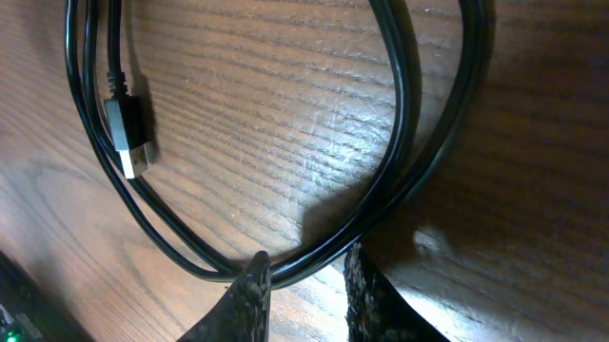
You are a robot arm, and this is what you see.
Is the small plug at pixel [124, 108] at a distance of less than 3.9 cm from the tips of the gripper fingers?
A. Yes B. No
B. No

